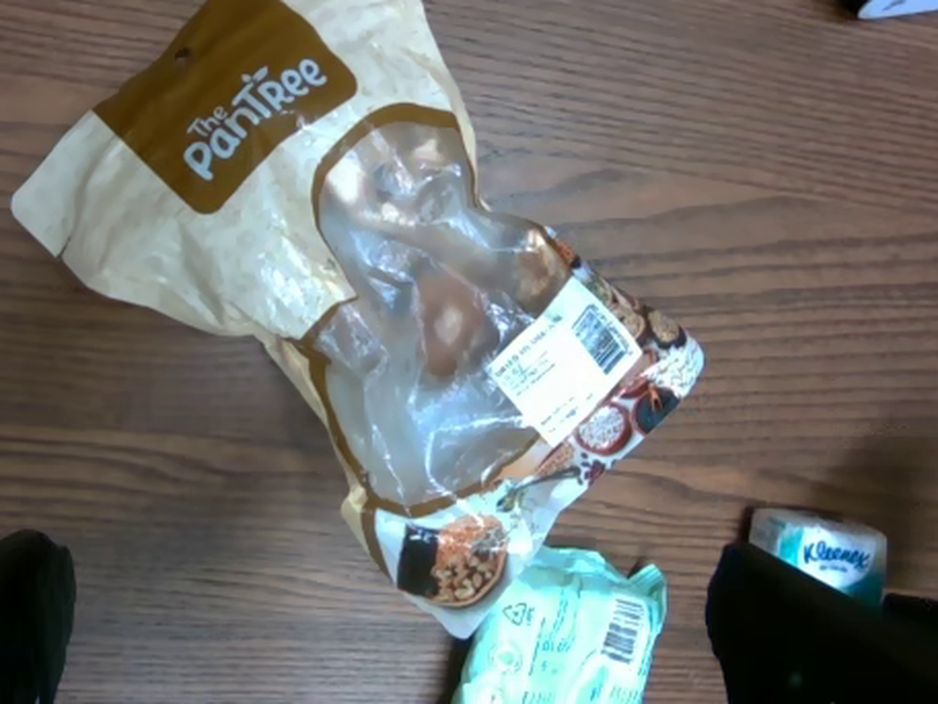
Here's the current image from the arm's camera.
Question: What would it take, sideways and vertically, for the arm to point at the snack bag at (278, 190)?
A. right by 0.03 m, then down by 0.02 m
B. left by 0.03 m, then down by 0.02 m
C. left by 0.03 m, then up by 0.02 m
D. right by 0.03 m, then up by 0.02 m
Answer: C

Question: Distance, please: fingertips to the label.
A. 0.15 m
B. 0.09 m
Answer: A

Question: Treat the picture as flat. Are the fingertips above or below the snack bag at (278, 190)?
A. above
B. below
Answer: B

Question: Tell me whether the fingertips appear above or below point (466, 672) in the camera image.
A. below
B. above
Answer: B

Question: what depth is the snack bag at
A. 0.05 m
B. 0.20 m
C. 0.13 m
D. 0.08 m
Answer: B

